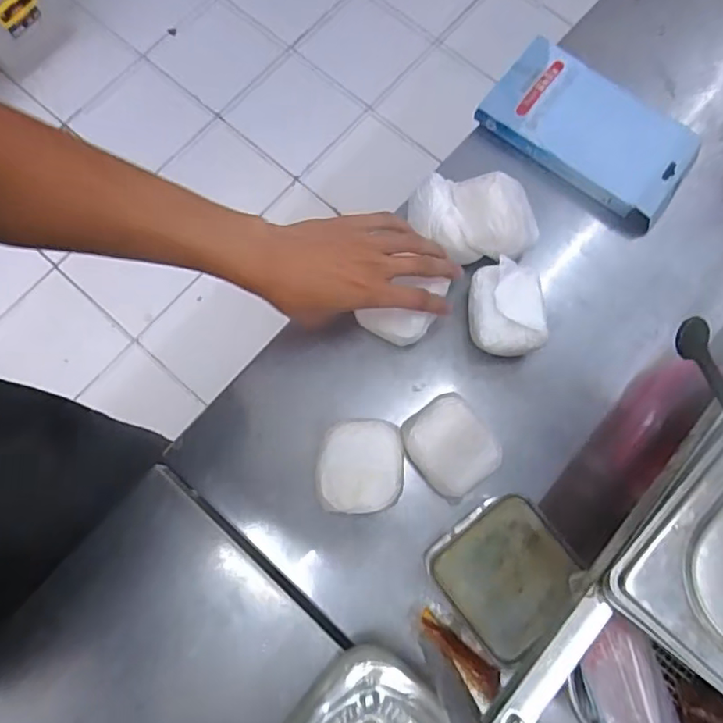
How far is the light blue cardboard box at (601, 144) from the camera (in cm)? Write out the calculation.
Edge pixels: (501, 76), (678, 188)
Real size ≈ 21.6 cm
Size in pixels = √((678 - 501)² + (188 - 76)²) = 209 px
Focal length ≈ 570 px
Distance from the camera = focal length · real size / size in pixels = 570 · 21.6 / 209 = 58.9 cm
